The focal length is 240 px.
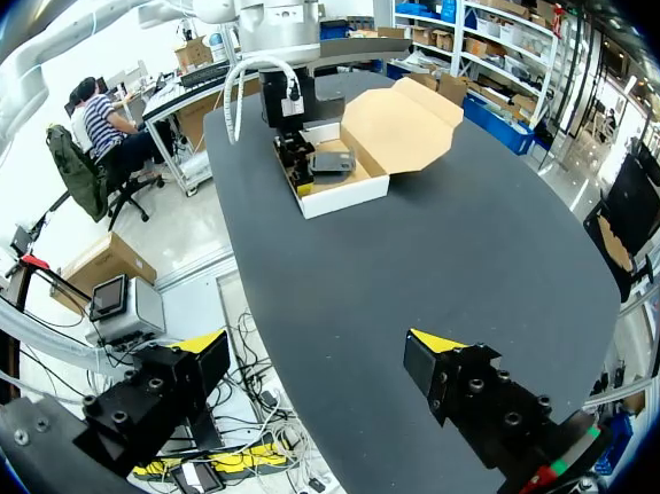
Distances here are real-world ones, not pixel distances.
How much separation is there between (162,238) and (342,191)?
149.1cm

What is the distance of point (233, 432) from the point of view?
682 millimetres

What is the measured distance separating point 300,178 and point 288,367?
25.7cm

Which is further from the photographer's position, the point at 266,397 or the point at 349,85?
the point at 266,397

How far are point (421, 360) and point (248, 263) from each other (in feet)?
0.92

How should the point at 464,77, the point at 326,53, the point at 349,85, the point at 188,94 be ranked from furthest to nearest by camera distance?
1. the point at 464,77
2. the point at 326,53
3. the point at 188,94
4. the point at 349,85

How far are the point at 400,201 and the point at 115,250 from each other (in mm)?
1224

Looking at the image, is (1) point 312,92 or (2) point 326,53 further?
(2) point 326,53

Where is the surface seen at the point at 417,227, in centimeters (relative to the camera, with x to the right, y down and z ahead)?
(12.9, -2.9, 34.2)

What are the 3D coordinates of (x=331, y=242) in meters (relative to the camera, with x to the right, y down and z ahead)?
(0.002, -0.006, 0.335)

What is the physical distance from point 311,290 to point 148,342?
1024mm

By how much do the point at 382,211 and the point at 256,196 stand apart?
21.1 centimetres

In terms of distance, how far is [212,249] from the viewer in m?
1.25

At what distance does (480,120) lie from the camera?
184.8cm

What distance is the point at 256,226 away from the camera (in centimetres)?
35.8

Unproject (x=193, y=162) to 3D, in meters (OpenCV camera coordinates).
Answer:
(-0.959, -0.609, 1.443)

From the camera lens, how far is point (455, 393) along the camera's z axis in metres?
0.06

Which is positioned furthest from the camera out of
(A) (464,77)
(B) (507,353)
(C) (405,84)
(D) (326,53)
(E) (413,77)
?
(A) (464,77)

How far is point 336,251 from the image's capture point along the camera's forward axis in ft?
1.07

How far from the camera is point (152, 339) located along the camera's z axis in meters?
0.83

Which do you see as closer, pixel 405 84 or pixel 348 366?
pixel 348 366

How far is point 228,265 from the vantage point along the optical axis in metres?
1.16

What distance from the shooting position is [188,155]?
1536mm
